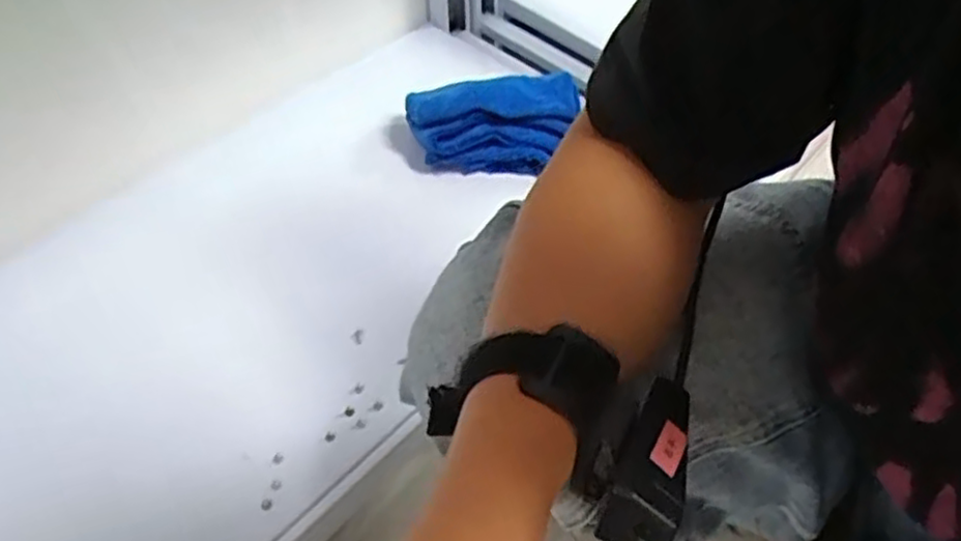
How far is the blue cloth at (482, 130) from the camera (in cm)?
79.4
